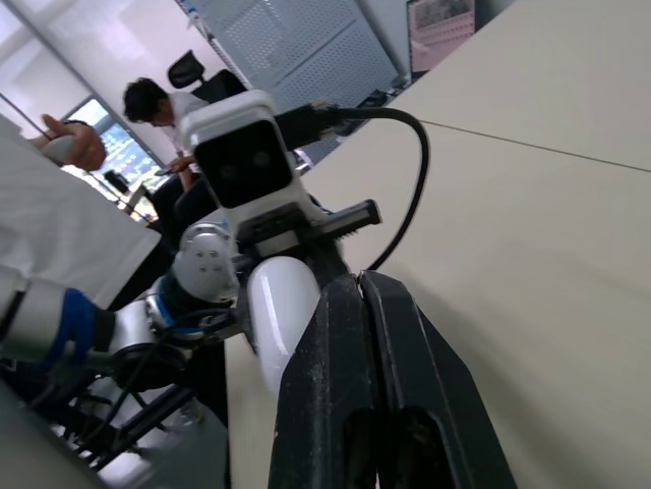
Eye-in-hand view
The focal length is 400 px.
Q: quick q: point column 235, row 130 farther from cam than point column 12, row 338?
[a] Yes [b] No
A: [b] No
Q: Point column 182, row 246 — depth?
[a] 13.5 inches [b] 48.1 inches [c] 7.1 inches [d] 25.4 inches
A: [a] 13.5 inches
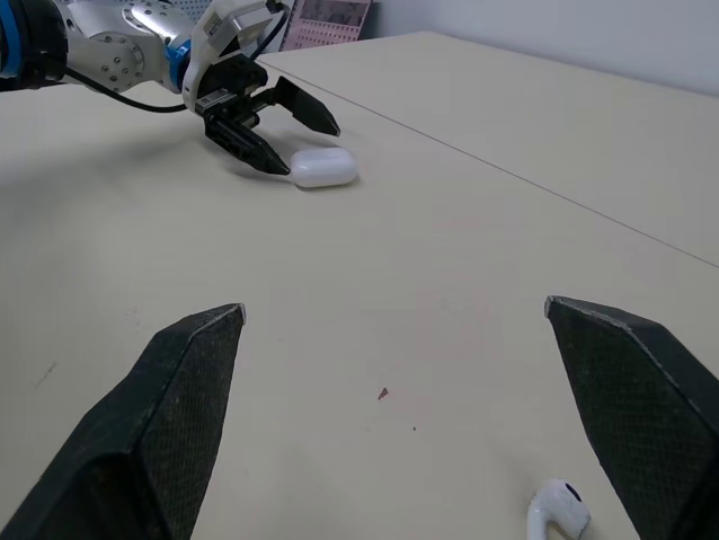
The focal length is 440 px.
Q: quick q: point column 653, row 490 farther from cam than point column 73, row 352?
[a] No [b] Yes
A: [a] No
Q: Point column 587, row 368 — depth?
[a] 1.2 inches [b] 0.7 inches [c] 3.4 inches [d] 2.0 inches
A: [c] 3.4 inches
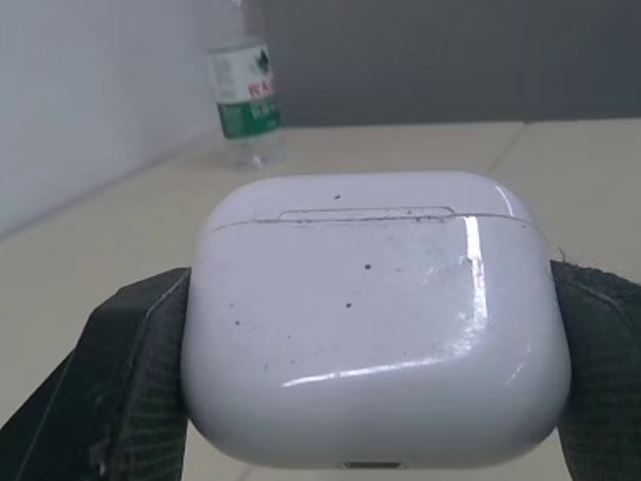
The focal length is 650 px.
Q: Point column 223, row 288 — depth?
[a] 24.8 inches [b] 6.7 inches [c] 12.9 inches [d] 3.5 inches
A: [d] 3.5 inches
